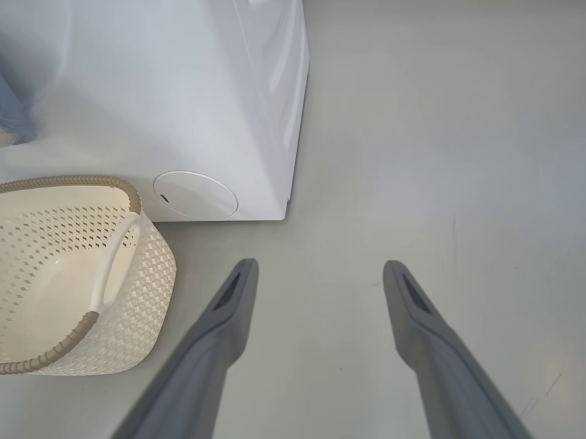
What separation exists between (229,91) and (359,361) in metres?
0.31

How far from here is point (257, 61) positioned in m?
0.31

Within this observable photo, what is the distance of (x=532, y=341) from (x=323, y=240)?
0.875 feet

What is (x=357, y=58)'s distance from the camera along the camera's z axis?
66.0 centimetres

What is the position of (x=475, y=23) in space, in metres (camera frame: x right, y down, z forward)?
(0.404, -0.433, 0.661)

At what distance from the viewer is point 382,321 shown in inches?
14.50

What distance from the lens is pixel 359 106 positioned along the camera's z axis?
579 mm

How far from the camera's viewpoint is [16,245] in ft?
1.55

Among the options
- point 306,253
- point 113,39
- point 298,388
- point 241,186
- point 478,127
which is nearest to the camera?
point 113,39

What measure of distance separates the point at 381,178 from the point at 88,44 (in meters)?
0.38

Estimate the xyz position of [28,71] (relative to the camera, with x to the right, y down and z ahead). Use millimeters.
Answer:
(-246, -138, 297)

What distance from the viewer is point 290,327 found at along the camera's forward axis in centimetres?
38.5

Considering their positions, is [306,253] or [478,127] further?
[478,127]

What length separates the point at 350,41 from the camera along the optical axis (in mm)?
697

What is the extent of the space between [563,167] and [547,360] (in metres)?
0.28

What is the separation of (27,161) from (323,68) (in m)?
0.53

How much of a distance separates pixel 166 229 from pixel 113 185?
0.13 metres

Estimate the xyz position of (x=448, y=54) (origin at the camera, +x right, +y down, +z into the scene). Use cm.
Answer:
(31.5, -33.5, 61.8)

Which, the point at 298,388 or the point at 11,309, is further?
the point at 11,309

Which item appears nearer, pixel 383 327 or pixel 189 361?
pixel 189 361

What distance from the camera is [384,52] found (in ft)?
2.15

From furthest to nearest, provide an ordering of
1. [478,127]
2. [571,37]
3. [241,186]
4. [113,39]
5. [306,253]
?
[571,37] → [478,127] → [306,253] → [241,186] → [113,39]

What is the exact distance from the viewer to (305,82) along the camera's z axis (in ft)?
2.00
